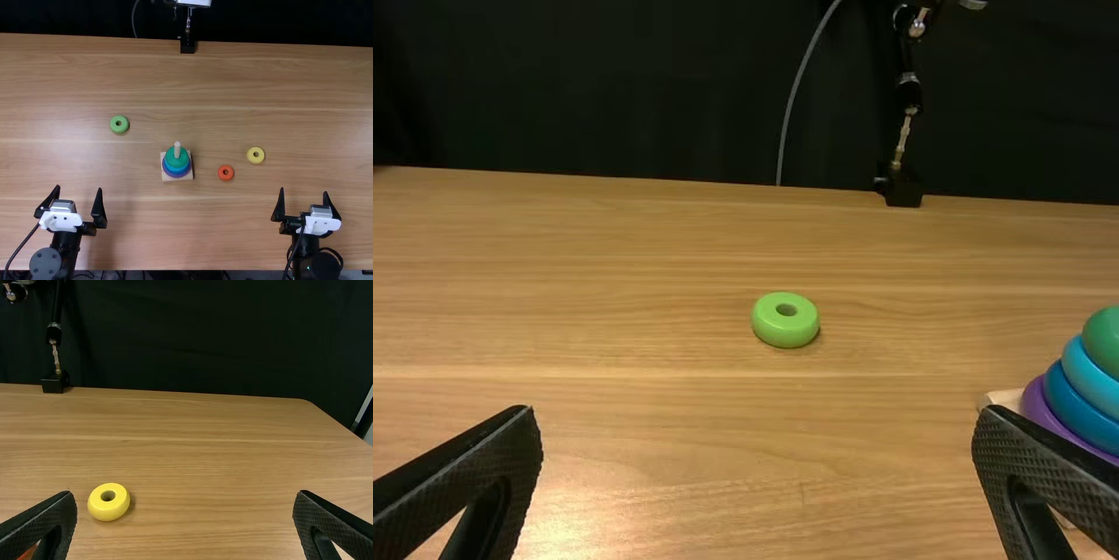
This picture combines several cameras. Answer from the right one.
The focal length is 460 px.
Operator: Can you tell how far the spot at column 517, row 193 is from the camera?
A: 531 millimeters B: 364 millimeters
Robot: A
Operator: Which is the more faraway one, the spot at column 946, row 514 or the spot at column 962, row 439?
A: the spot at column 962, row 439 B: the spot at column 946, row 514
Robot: A
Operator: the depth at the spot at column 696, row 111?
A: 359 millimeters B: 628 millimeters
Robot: B
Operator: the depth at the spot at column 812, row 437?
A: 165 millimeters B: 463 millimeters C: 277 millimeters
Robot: C
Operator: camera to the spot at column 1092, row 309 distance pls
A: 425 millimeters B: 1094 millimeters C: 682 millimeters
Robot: A
